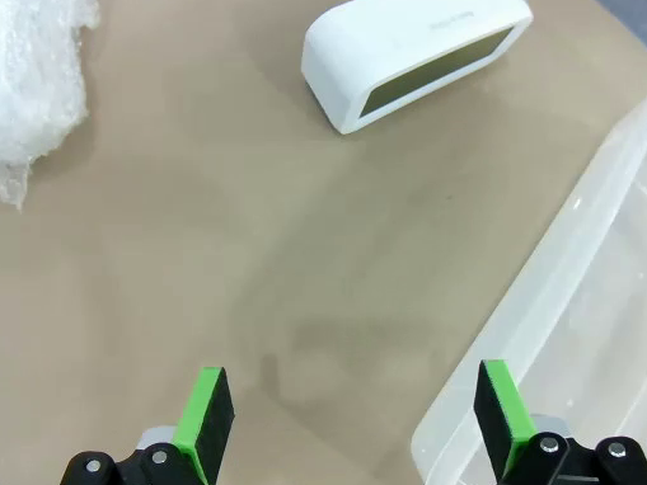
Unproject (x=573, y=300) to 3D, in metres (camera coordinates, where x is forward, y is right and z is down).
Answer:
(0.283, 0.170, 0.040)

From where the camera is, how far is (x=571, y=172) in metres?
0.297

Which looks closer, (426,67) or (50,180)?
(426,67)

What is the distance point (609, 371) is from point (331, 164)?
24.3 cm

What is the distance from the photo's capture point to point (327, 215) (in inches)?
10.78

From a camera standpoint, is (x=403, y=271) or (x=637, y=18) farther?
(x=637, y=18)

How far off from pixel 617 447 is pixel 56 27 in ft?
1.039

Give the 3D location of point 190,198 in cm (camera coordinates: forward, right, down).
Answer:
(26.7, -7.9, -2.6)

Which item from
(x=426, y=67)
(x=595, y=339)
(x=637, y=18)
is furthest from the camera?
(x=637, y=18)

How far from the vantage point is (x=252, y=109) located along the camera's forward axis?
0.914 feet

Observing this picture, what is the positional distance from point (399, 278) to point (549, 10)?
260mm

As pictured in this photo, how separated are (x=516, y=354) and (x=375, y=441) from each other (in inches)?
4.69

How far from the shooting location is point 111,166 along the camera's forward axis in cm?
26.4

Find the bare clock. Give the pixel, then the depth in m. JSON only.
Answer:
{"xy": [416, 45], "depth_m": 0.218}

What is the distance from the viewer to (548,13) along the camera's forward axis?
1.041 ft

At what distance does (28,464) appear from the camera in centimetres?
23.1

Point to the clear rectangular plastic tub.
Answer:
(600, 349)

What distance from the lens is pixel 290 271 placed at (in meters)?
0.267

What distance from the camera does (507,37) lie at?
10.03 inches
